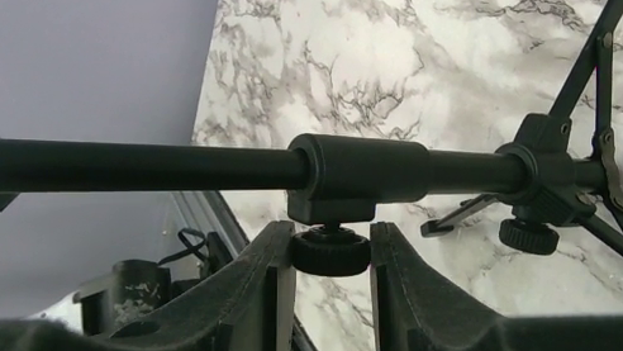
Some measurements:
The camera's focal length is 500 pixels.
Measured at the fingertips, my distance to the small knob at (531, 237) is three inches.
